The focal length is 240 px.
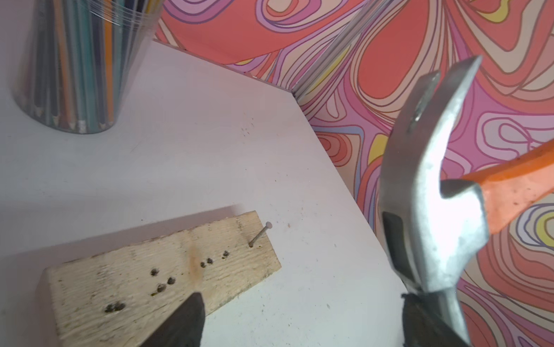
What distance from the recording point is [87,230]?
9.28 inches

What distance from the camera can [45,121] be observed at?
25.9cm

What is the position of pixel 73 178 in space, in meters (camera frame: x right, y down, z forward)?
(-0.196, 0.004, 0.252)

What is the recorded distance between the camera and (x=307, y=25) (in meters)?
0.65

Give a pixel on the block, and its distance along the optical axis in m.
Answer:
(126, 293), 0.195 m

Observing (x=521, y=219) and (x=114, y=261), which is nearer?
(x=114, y=261)

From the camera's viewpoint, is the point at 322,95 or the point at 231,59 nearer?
the point at 231,59

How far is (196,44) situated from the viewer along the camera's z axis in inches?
21.27

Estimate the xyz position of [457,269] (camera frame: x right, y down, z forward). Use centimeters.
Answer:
(7.1, 3.5, 8.6)

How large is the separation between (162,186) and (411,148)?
293 mm

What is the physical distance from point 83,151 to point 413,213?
0.32m

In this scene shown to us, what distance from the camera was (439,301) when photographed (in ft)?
0.28

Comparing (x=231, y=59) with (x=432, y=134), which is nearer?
(x=432, y=134)

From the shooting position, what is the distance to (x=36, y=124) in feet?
0.85

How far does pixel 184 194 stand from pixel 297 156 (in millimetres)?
317

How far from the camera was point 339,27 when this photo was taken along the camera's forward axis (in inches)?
28.34

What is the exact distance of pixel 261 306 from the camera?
30.2 cm

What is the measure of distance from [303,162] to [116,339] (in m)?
0.46
